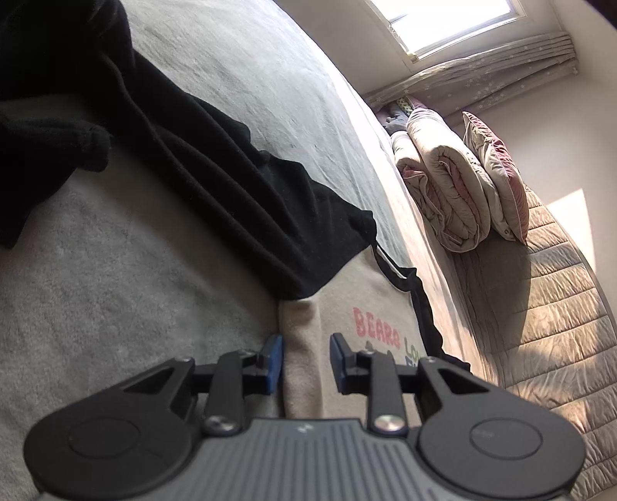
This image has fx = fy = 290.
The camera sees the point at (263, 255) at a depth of 16.4 cm.
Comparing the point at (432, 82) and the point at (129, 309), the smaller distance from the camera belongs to the point at (129, 309).
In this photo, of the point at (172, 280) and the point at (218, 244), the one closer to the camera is the point at (172, 280).
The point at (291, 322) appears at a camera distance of 16.6 cm.
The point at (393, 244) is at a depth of 47.9 cm.
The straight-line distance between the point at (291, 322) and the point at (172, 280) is 7.3 cm.
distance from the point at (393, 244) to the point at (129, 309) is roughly 44.6 cm
